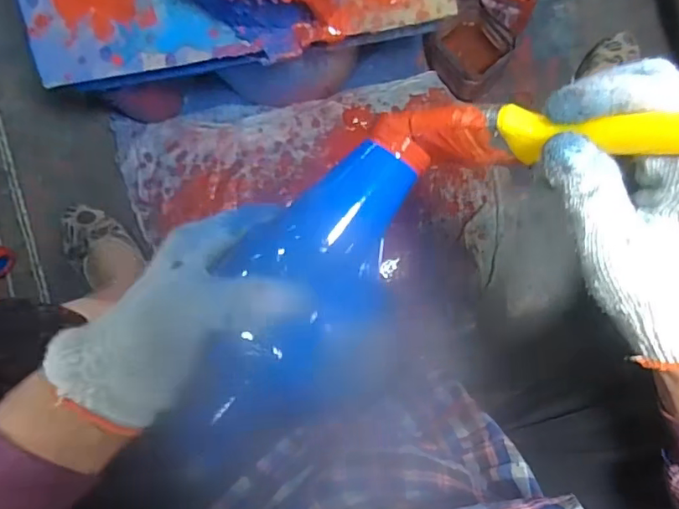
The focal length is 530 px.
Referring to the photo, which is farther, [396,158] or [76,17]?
[76,17]

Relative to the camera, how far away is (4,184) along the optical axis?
784mm

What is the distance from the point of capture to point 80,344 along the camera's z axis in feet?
0.884

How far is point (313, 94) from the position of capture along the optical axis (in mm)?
710

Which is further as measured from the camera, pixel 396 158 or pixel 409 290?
pixel 409 290

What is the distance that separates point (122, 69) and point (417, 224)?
357 mm

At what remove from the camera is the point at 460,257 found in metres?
0.686

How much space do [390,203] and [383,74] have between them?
0.487 metres

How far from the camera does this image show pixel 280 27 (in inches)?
20.29

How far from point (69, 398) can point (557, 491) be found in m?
0.345

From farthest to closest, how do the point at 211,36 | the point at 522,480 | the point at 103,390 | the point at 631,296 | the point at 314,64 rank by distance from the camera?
the point at 314,64 → the point at 211,36 → the point at 522,480 → the point at 103,390 → the point at 631,296

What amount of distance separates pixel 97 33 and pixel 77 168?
28.9 centimetres

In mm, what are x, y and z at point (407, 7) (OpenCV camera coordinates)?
(68, -225, 508)

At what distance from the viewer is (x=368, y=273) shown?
30.1 centimetres

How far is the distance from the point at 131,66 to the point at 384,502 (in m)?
0.436

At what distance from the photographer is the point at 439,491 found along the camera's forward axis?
330mm

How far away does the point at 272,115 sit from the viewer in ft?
2.412

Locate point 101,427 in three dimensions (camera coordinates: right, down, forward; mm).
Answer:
(-113, 87, 280)

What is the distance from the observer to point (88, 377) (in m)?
0.263

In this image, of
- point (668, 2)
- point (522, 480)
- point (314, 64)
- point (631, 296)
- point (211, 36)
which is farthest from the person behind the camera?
point (668, 2)

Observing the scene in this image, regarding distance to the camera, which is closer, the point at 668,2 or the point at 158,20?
the point at 158,20

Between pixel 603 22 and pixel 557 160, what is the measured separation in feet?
2.185

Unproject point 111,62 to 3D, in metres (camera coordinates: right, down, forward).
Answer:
(-0.193, -0.167, 0.533)
